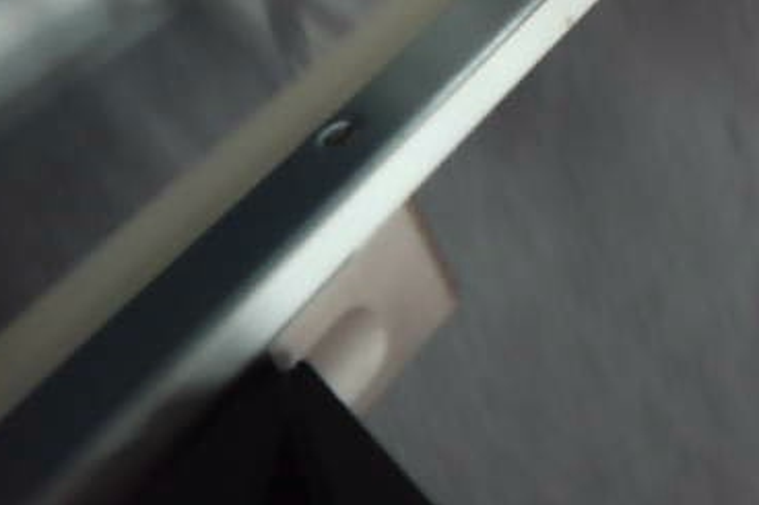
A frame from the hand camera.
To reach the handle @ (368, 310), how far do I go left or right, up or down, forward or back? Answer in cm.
1.1 centimetres to the right, 0.4 centimetres up, 1.3 centimetres forward

